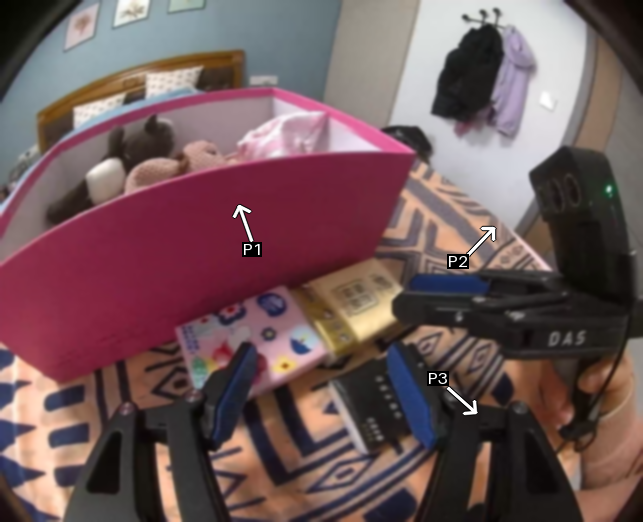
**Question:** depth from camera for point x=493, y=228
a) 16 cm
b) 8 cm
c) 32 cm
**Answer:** c)

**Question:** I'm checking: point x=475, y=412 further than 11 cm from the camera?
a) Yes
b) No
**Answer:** b)

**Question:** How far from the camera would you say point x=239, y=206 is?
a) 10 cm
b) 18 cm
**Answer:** a)

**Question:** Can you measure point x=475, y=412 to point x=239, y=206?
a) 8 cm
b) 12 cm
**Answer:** b)

